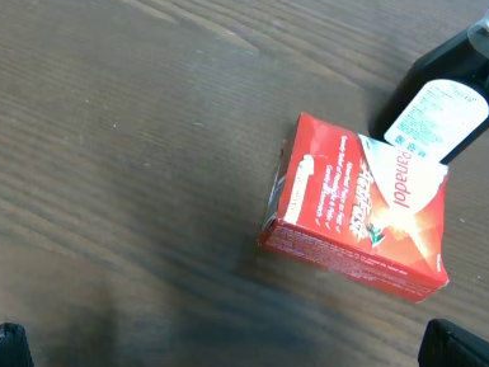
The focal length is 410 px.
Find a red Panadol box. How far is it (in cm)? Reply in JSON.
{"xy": [355, 220], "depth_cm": 19.4}
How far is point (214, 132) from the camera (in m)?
0.25
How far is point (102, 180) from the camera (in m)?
0.22
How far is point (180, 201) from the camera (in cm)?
21.8
